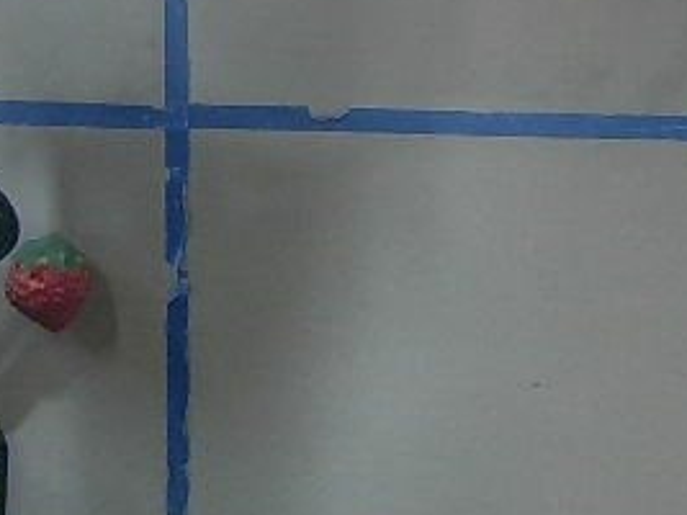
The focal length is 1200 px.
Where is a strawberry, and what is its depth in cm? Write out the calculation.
Pixel: (50, 274)
Endpoints: (13, 256), (84, 303)
Apparent size = √((84 − 13)² + (303 − 256)²) = 85 px
Physical size ≈ 3.2 cm
Distance from the camera = focal length × physical size ÷ apparent size = 1200 × 3.2 ÷ 85 = 45.2 cm
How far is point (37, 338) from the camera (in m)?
0.500
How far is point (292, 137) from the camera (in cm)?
48.6
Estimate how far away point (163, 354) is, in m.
0.499
